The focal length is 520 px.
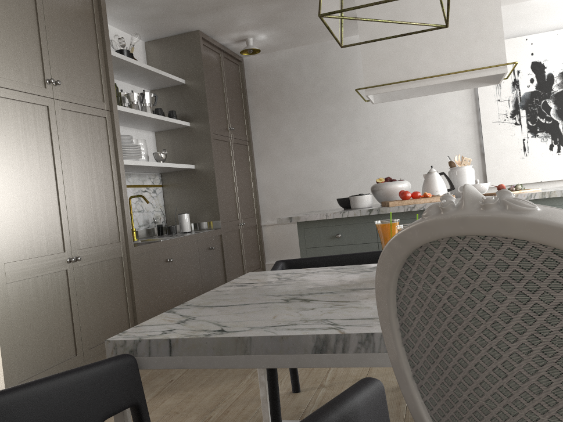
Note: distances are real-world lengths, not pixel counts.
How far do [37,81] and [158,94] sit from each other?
2.03m

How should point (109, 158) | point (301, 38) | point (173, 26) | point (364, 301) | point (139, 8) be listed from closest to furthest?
point (364, 301) < point (109, 158) < point (139, 8) < point (173, 26) < point (301, 38)

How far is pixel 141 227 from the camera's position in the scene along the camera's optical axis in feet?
13.8

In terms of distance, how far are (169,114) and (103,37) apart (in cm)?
128

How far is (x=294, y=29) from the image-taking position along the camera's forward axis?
185 inches

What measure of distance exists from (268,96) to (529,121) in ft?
8.21

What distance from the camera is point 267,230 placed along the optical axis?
544 cm

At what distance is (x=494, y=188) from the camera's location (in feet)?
15.7

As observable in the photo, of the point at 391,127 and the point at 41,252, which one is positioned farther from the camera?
the point at 391,127

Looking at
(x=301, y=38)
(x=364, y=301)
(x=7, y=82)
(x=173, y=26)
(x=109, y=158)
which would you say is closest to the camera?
(x=364, y=301)

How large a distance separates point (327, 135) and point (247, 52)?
44.6 inches

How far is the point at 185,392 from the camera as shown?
7.85 ft

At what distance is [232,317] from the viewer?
3.88 feet

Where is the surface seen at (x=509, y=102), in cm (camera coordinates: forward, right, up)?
(466, 206, 99)

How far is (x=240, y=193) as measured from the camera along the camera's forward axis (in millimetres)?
5043

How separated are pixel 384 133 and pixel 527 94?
1.31 m

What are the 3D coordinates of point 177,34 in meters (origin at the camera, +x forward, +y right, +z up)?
(4.48, -0.91, 1.54)

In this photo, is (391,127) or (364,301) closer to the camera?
(364,301)

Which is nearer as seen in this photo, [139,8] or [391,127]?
[139,8]

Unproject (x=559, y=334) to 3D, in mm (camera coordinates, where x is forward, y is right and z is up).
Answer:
(444, 240, -107)

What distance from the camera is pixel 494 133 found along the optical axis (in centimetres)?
471

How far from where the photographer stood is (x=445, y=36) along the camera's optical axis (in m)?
3.34

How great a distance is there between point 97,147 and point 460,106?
132 inches
